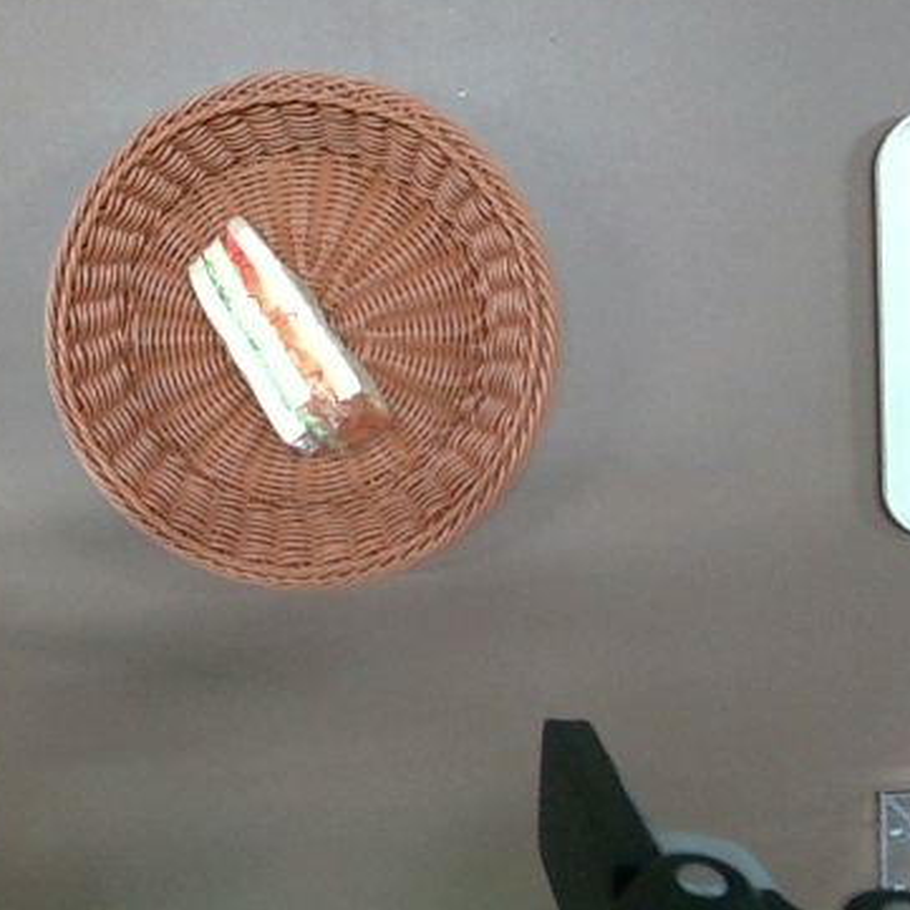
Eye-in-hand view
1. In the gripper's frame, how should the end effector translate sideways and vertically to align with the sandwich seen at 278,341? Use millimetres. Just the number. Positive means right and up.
[-16, 35]
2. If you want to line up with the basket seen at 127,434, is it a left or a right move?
left
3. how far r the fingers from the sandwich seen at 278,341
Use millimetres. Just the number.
369
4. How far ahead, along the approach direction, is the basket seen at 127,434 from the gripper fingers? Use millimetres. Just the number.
434
